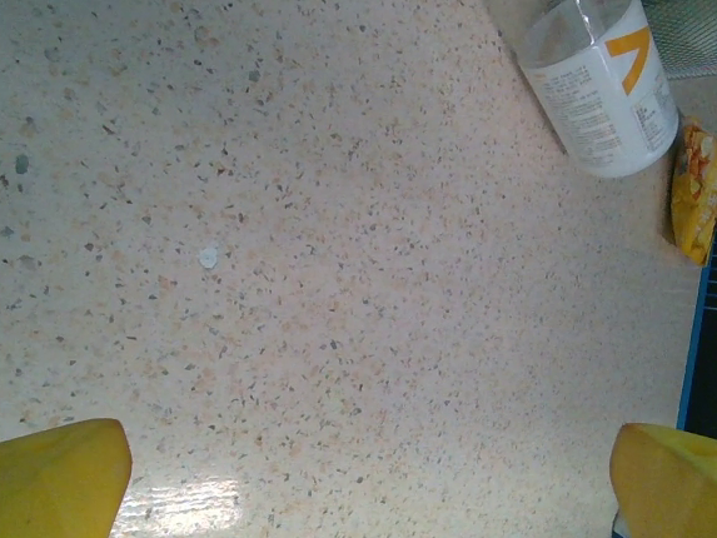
(1) Work out how far the white-labelled bottle at (601, 89) is from the camera's viewpoint. Use cm. Number only.
Solution: 27
(2) Now find how far the yellow-orange snack bag at (696, 189) is from the white-labelled bottle at (601, 89). Use cm. Number only.
Solution: 30
(3) Measure the straight-line distance from pixel (307, 29) to pixel (294, 507). Use cm. Number only.
Solution: 21
(4) Does the yellow-orange snack bag at (696, 189) or pixel (294, 507) sit farther from the camera?
Solution: yellow-orange snack bag at (696, 189)
(5) Which has the lower depth value, pixel (491, 461) or pixel (307, 29)?
Solution: pixel (307, 29)
(6) How far does pixel (272, 509) sit from pixel (491, 461) in cm? Number only.
Solution: 17
